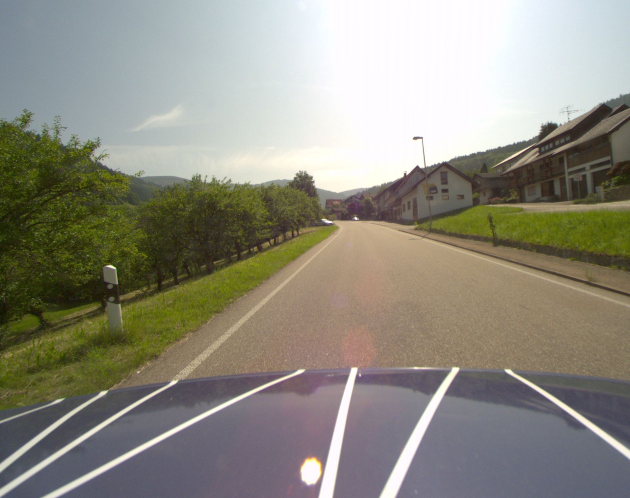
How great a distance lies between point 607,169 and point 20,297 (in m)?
41.9

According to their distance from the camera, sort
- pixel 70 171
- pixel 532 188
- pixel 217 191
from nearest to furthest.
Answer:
pixel 70 171 → pixel 217 191 → pixel 532 188

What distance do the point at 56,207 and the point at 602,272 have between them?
13.3 metres

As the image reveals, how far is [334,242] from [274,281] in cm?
1183

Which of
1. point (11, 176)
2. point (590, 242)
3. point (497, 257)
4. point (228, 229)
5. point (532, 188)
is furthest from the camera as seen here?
point (532, 188)

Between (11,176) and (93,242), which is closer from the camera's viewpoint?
(11,176)

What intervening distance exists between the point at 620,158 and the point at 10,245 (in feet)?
136

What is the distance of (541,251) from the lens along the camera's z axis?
30.4 feet

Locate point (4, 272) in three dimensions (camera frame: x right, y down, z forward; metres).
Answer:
(-6.83, 0.46, 7.83)

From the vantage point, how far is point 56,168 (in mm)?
7033

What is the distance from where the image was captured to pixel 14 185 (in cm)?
598

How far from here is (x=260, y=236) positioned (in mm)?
22089

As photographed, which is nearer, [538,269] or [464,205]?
[538,269]

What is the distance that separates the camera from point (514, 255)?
10094mm

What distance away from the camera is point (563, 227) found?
9.79 metres

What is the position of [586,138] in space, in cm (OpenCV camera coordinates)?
(3090, -1236, 2908)

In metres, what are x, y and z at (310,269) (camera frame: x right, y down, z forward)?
(-0.05, 0.64, 10.18)

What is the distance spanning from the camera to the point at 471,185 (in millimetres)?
42924

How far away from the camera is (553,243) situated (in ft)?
29.4

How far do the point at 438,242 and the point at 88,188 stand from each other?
15.3m

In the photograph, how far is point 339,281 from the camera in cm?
799

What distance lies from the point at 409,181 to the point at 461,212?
3112 cm

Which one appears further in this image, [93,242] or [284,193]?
[284,193]
